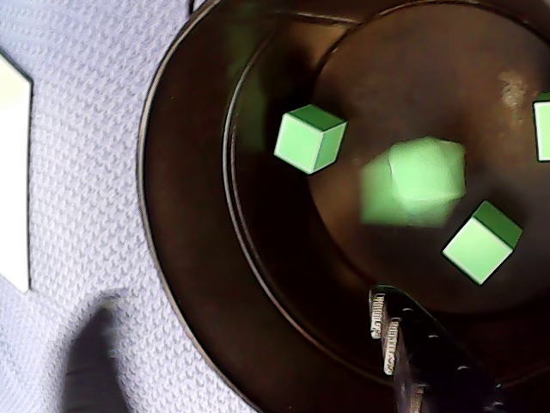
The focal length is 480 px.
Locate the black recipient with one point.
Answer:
[189,257]

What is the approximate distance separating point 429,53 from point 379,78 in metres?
0.026

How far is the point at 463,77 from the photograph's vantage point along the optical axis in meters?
0.186

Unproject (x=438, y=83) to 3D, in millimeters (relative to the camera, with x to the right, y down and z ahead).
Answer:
(56, -52, 193)

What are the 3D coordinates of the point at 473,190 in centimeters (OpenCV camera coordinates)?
(7.4, -0.6, 20.1)

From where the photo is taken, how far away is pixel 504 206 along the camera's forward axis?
197 mm

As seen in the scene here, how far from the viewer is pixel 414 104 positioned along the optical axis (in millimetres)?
200

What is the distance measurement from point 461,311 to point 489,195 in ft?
0.201

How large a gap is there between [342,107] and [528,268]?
116mm

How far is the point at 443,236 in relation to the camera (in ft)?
0.702

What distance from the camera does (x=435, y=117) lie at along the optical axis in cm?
19.9

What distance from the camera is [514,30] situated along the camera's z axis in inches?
6.59

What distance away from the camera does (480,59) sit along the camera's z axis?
7.07 inches

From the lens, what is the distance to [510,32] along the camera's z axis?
0.552 ft

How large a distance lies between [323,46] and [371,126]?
0.043 meters
